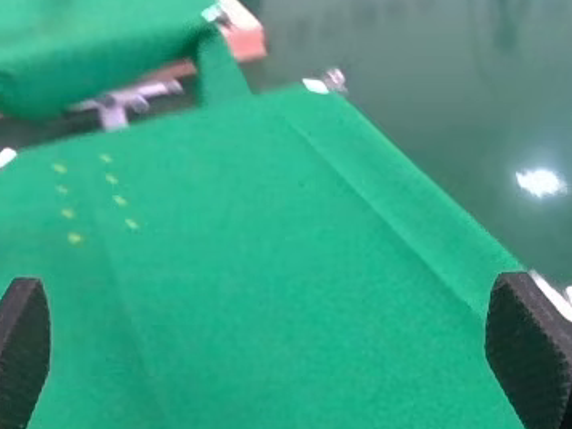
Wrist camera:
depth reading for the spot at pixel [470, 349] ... 0.639 m
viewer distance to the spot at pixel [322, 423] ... 0.591 m
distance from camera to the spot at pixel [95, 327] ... 0.715 m
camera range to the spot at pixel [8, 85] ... 1.286 m
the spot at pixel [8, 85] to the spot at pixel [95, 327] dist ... 0.748 m
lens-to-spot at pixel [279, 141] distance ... 0.963 m
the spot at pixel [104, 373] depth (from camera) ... 0.662 m
